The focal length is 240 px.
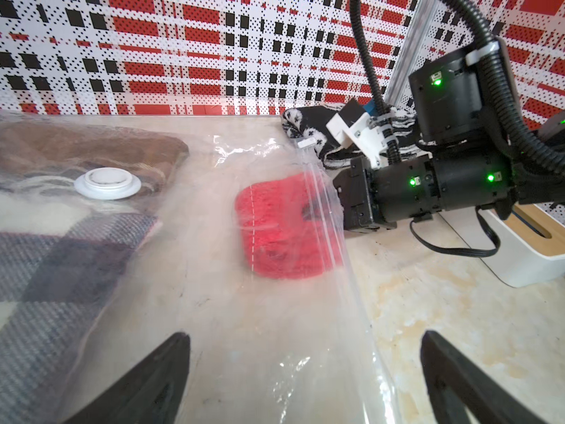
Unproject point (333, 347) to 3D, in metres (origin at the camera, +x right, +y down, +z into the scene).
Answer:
(0.050, 0.121, 0.224)

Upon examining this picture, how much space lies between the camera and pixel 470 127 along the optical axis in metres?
0.170

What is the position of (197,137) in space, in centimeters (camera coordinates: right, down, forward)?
(-16.1, -13.5, 47.4)

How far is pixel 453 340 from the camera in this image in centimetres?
24.1

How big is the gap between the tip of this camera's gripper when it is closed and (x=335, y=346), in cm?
15.4

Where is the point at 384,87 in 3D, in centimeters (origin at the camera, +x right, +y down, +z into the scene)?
(33.7, -38.5, 75.2)

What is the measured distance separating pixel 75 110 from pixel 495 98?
66.7 centimetres

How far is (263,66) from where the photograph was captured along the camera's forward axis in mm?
591

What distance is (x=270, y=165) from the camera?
17.30 inches

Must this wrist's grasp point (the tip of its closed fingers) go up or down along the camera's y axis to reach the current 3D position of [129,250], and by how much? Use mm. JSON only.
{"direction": "up", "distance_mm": 20}

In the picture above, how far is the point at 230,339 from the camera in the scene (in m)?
0.220

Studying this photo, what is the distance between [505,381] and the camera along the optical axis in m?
0.217

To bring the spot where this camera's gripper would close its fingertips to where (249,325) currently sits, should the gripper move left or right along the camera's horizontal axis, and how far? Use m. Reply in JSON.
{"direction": "left", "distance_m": 0.039}

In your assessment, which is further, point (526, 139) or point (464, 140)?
point (464, 140)

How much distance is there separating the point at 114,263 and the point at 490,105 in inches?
11.84

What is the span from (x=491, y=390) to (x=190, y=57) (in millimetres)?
635

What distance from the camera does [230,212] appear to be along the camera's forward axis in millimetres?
337

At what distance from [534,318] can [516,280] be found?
4.6 centimetres

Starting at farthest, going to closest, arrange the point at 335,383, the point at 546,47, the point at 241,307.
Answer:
the point at 546,47, the point at 241,307, the point at 335,383

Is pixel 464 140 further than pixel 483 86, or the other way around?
pixel 464 140

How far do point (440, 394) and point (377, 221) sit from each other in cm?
15.6

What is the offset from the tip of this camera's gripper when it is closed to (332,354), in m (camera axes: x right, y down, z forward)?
(0.039, 0.075, 0.124)

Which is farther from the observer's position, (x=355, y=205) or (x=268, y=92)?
(x=268, y=92)

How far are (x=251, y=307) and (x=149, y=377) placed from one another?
0.174 metres

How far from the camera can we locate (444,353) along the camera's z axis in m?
0.076

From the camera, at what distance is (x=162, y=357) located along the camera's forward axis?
82 millimetres

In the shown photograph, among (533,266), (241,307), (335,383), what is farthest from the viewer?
(533,266)
